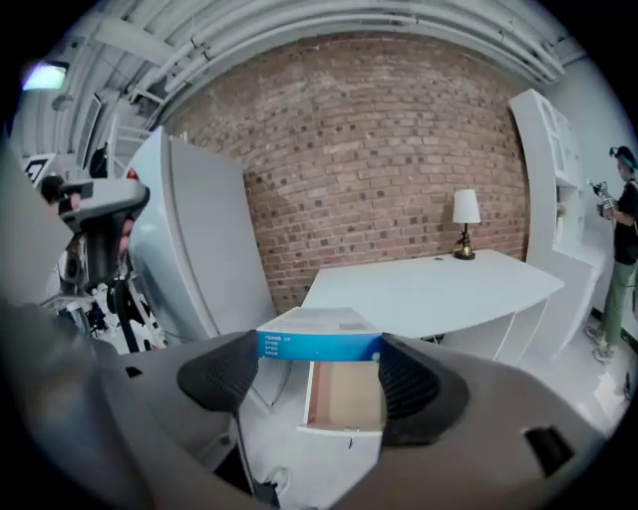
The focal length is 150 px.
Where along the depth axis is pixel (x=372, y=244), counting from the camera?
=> Pixel (x=372, y=244) sits 34.2in from the camera.
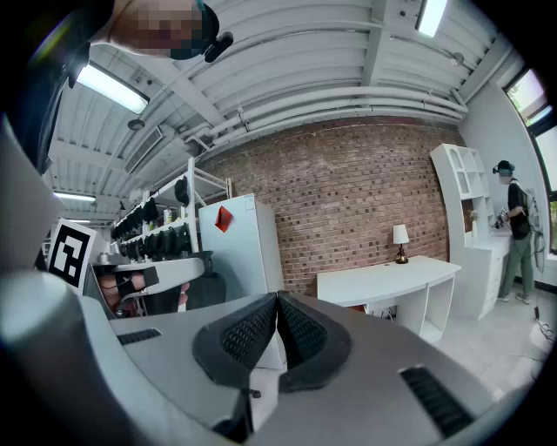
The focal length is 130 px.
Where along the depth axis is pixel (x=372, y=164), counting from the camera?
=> Pixel (x=372, y=164) sits 47.1in from the camera.
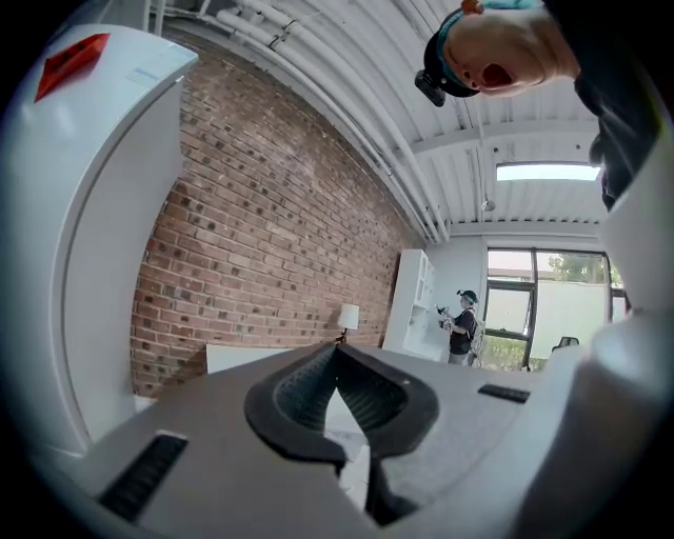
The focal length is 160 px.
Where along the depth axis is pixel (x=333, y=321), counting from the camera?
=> Pixel (x=333, y=321) sits 48.4in from the camera.
